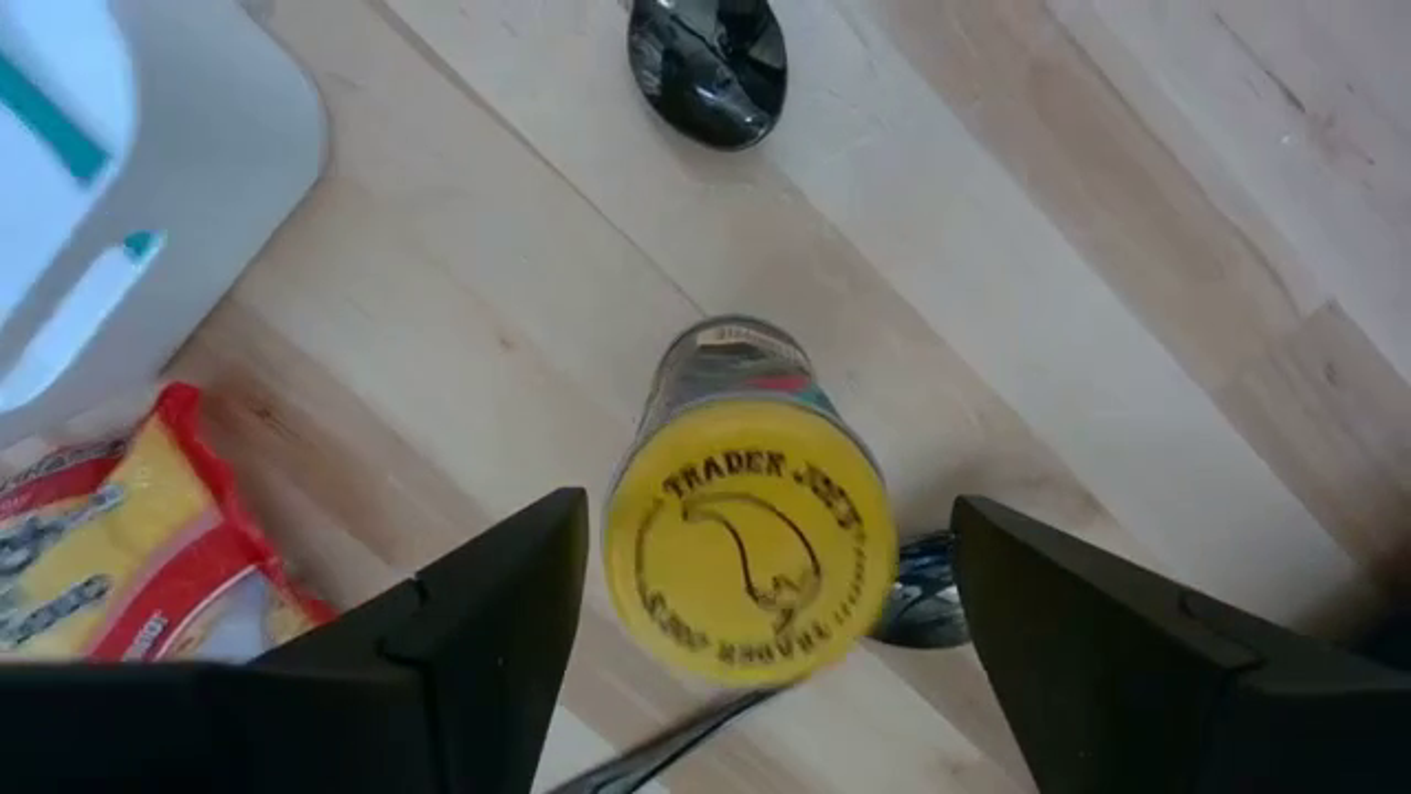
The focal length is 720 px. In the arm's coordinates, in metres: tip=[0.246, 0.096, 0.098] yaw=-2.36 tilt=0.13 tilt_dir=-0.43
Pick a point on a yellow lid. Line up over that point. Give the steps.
Yellow lid: at (752, 532)
Where the gripper would land: (773, 512)
Error right in the picture ≈ -0.003 m
Error up in the picture ≈ -0.003 m
Picture right, in the arm's axes = (cos(yaw), sin(yaw)) = (cos(-2.36), sin(-2.36)) = (-0.710, -0.704)
Picture up, in the arm's axes = (-sin(yaw), cos(yaw)) = (0.704, -0.710)
Move = error right * picture right + error up * picture up = -0.003 * (-0.710, -0.704) + (-0.003) * (0.704, -0.710) = (0.000, 0.004) m
Goal = tip + move = (0.246, 0.096) + (0.000, 0.004) = (0.246, 0.100) m
Distance to move = sqrt(0.000^2 + 0.004^2) = 0.004 m
Lined up already (within 0.02 m)? 0.004 < 0.02, so yes
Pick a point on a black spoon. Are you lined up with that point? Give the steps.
Black spoon: at (708, 58)
Where the gripper would land: (773, 512)
Error right in the picture ≈ -0.013 m
Error up in the picture ≈ 0.083 m
Picture right, in the arm's axes = (cos(yaw), sin(yaw)) = (cos(-2.36), sin(-2.36)) = (-0.710, -0.704)
Picture up, in the arm's axes = (-sin(yaw), cos(yaw)) = (0.704, -0.710)
Move = error right * picture right + error up * picture up = -0.013 * (-0.710, -0.704) + 0.083 * (0.704, -0.710) = (0.068, -0.050) m
Goal = tip + move = (0.246, 0.096) + (0.068, -0.050) = (0.314, 0.046) m
Distance to move = sqrt(0.068^2 + (-0.050)^2) = 0.084 m
Lined up (within 0.02 m)? 0.084 >= 0.02, so no
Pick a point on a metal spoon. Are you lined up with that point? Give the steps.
Metal spoon: at (922, 618)
Where the gripper would land: (773, 512)
Error right in the picture ≈ 0.053 m
Error up in the picture ≈ -0.075 m
Picture right, in the arm's axes = (cos(yaw), sin(yaw)) = (cos(-2.36), sin(-2.36)) = (-0.710, -0.704)
Picture up, in the arm's axes = (-sin(yaw), cos(yaw)) = (0.704, -0.710)
Move = error right * picture right + error up * picture up = 0.053 * (-0.710, -0.704) + (-0.075) * (0.704, -0.710) = (-0.090, 0.016) m
Goal = tip + move = (0.246, 0.096) + (-0.090, 0.016) = (0.156, 0.112) m
Distance to move = sqrt((-0.090)^2 + 0.016^2) = 0.091 m
Lined up (within 0.02 m)? 0.091 >= 0.02, so no
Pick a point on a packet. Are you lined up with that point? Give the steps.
Packet: at (144, 581)
Where the gripper would land: (773, 512)
Error right in the picture ≈ -0.174 m
Error up in the picture ≈ -0.055 m
Picture right, in the arm's axes = (cos(yaw), sin(yaw)) = (cos(-2.36), sin(-2.36)) = (-0.710, -0.704)
Picture up, in the arm's axes = (-sin(yaw), cos(yaw)) = (0.704, -0.710)
Move = error right * picture right + error up * picture up = -0.174 * (-0.710, -0.704) + (-0.055) * (0.704, -0.710) = (0.085, 0.162) m
Goal = tip + move = (0.246, 0.096) + (0.085, 0.162) = (0.331, 0.258) m
Distance to move = sqrt(0.085^2 + 0.162^2) = 0.183 m
Lined up (within 0.02 m)? 0.183 >= 0.02, so no
